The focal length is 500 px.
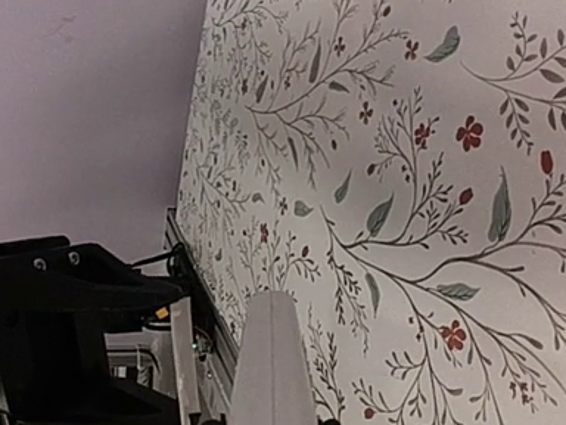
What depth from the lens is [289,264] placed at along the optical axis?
1.317 feet

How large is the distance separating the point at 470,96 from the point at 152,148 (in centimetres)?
63.4

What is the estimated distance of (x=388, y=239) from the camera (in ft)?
0.923

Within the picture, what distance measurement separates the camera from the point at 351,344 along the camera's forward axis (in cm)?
31.2

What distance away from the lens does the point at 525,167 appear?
194 millimetres

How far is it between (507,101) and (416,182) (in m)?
0.073

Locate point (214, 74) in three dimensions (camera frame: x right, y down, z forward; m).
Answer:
(-0.087, -0.175, 0.620)

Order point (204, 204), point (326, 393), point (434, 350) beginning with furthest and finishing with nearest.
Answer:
point (204, 204) → point (326, 393) → point (434, 350)

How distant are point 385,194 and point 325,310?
0.342 feet

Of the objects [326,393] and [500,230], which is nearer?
[500,230]

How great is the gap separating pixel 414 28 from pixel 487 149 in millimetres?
89

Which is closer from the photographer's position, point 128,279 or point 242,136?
point 128,279

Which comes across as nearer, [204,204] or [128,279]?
[128,279]

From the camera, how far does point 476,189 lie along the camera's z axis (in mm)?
219

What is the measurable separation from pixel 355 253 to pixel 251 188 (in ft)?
0.643

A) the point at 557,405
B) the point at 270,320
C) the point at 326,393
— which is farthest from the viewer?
the point at 326,393

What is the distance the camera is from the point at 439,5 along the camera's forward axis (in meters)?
0.241

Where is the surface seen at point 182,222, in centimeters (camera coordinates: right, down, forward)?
(-15.1, 1.5, 74.3)

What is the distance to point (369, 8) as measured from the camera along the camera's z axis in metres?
0.302

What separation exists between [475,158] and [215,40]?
1.592ft

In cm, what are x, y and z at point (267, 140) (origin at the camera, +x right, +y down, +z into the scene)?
(-1.4, -6.4, 45.1)

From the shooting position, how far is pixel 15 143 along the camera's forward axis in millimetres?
701

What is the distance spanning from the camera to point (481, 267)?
216 mm
